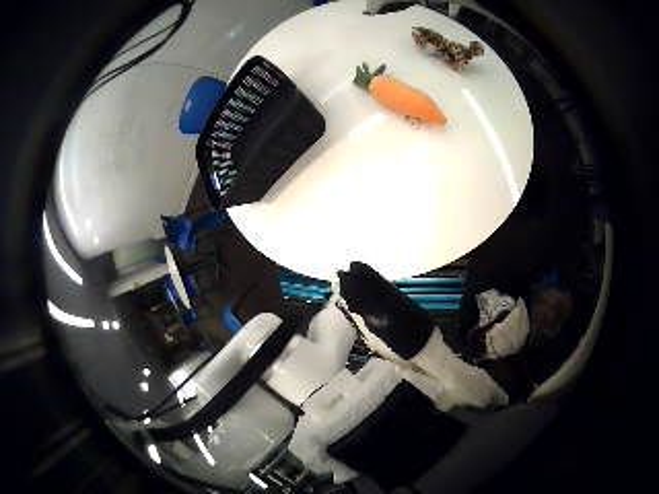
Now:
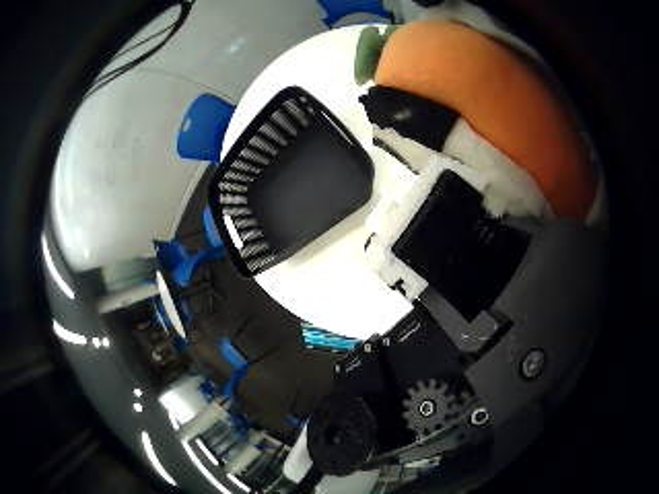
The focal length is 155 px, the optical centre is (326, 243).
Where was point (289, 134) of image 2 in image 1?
[261, 95]
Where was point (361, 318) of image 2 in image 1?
[321, 253]
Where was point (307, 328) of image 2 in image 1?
[285, 276]
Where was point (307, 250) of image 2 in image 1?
[277, 187]
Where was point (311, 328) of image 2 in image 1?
[288, 275]
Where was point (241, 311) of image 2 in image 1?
[244, 282]
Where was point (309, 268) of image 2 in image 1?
[276, 206]
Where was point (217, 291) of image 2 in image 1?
[222, 263]
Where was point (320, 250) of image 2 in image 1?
[284, 186]
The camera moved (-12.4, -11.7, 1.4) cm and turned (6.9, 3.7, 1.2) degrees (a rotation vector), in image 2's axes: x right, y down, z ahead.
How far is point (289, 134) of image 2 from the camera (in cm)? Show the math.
Same point in image 1: (261, 95)
Lens distortion: too large to triangulate
Depth by eye: about 35.0 cm
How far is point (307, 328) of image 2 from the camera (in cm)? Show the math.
Same point in image 1: (285, 276)
Lens distortion: too large to triangulate
Depth by eye: about 52.3 cm
